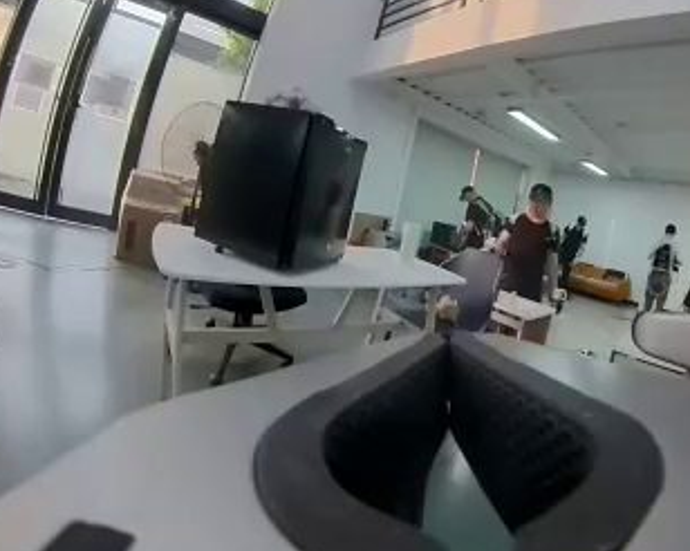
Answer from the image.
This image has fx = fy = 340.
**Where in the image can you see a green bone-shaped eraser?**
I can't answer that: there isn't a green bone-shaped eraser in the photo.

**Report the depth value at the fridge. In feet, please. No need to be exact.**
3 feet.

